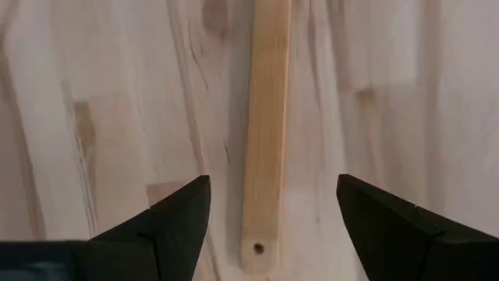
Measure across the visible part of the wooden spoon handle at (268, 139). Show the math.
Physical size ≈ 2.3 cm
Edge pixels: (247, 138), (284, 140)
Size in pixels = √((284 − 247)² + (140 − 138)²) = 37 px
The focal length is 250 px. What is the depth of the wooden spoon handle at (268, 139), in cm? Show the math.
Distance = focal length × physical size / size in pixels = 250 × 2.3 / 37 = 15.5 cm
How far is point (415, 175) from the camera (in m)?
0.15
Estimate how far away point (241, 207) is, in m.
0.17
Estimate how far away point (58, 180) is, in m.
0.19
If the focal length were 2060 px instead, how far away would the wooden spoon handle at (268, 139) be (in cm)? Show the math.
Distance = focal length × physical size / size in pixels = 2060 × 2.3 / 37 = 128.1 cm
